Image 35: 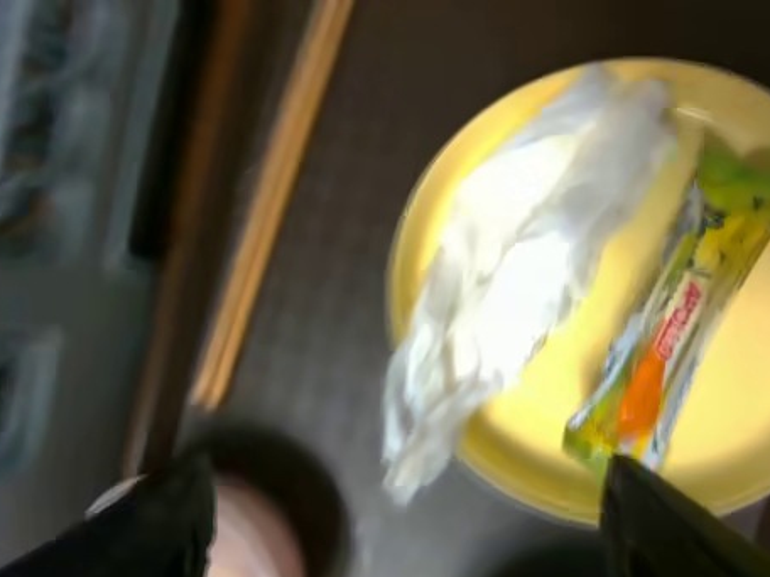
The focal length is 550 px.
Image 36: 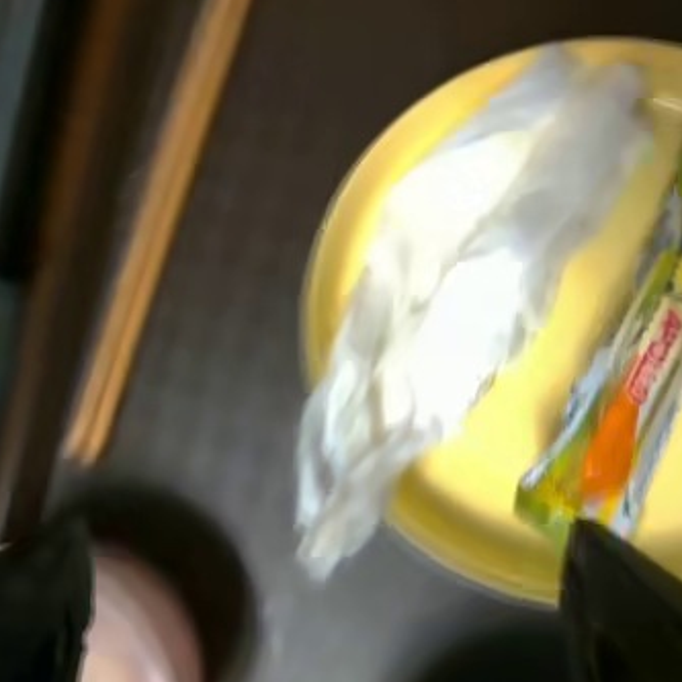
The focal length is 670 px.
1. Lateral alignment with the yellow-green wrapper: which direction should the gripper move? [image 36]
Right
